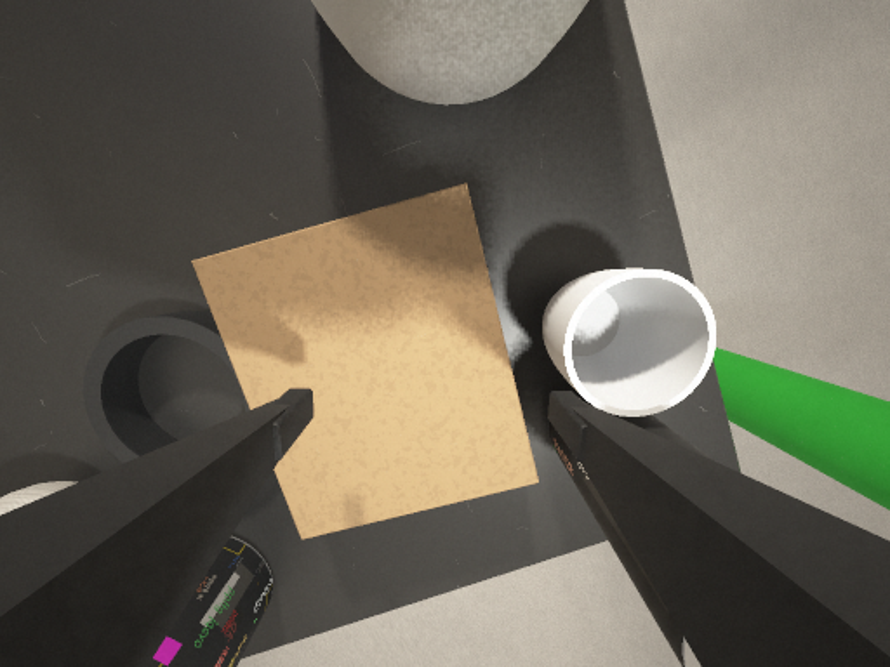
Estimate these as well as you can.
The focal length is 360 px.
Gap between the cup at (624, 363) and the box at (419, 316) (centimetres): 2.0
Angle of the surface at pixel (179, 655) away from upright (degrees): 0
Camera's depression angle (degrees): 79
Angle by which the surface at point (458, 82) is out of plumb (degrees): 5
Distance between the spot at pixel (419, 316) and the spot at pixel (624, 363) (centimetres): 11.1
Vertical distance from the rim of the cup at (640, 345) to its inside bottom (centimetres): 5.9
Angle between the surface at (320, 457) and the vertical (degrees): 90
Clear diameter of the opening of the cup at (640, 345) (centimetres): 5.5
